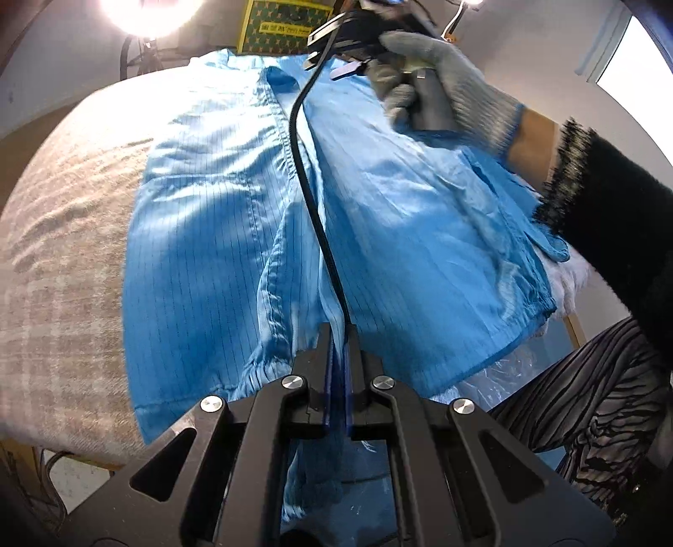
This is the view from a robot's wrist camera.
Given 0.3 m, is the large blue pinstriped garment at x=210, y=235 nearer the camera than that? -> Yes
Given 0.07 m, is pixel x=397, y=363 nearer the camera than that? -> No
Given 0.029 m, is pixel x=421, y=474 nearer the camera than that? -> No
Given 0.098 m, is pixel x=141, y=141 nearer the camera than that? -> No
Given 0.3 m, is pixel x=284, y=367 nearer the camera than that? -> Yes
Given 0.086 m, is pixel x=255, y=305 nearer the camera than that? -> No
